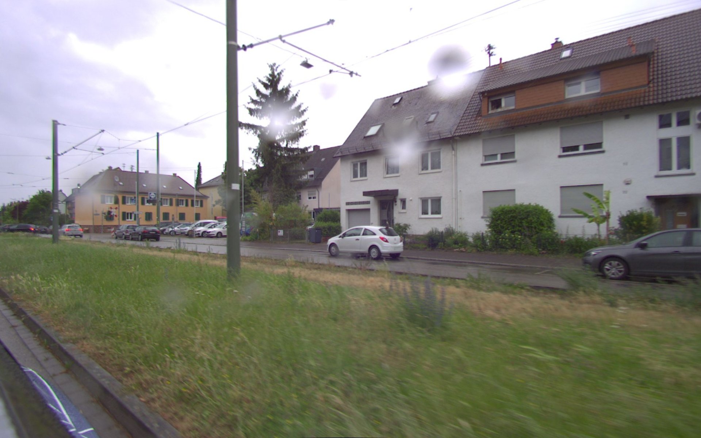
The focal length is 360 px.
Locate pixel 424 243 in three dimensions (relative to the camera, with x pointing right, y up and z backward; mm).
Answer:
(4328, -1375, -19974)

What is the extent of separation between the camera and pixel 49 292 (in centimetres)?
646

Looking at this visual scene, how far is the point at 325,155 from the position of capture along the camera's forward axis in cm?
6013

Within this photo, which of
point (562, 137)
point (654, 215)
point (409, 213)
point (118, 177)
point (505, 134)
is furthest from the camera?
point (118, 177)

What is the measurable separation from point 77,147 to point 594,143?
90.3 feet

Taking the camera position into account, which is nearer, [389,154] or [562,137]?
[562,137]

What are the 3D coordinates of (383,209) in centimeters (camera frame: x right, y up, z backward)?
(275, 57, -2580)

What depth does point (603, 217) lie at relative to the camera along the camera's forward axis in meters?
15.3

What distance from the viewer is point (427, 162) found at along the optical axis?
23.3m

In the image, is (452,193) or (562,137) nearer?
(562,137)

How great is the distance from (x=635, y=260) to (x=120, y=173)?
75.8 meters

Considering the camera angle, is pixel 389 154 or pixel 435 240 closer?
pixel 435 240

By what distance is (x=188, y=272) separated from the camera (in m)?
8.52

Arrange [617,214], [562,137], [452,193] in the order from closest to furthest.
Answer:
[617,214], [562,137], [452,193]

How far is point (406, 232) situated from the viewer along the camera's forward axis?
23.0 m

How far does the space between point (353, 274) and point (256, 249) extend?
1578cm

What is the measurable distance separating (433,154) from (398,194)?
11.1 feet

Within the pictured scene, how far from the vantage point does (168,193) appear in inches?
2753

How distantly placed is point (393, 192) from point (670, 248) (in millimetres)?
15539

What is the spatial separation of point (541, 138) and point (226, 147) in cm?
1674

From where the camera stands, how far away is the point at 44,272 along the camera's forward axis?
9.07m

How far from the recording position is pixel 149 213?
66286 millimetres

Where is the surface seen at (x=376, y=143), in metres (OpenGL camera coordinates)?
(2.16, 5.01, -25.36)
